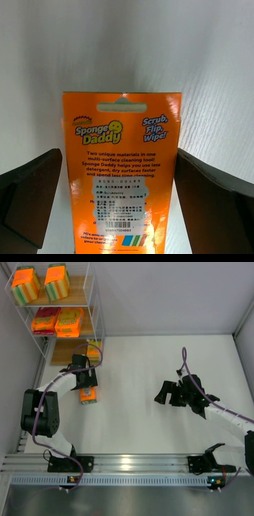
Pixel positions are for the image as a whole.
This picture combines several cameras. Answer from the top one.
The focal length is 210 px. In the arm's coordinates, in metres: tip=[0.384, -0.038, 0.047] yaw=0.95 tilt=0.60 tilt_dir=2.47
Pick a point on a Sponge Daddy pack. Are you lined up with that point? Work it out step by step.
Sponge Daddy pack: pixel (121, 177)
Where the gripper would land, going straight down: (115, 154)
Gap right in the image: about 0.004 m
Gap up in the image: about -0.007 m
Image right, in the arm's axes = (cos(yaw), sin(yaw)) = (cos(0.95), sin(0.95)) = (0.582, 0.813)
Image up, in the arm's axes = (-sin(yaw), cos(yaw)) = (-0.813, 0.582)
Move = gap right * image right + gap up * image up = 0.004 * (0.582, 0.813) + (-0.007) * (-0.813, 0.582) = (0.008, -0.001) m
Target = tip + move = (0.384, -0.038) + (0.008, -0.001) = (0.392, -0.039) m
Distance to move = sqrt(0.008^2 + (-0.001)^2) = 0.008 m
Lined up (within 0.02 m)? 0.008 < 0.02, so yes
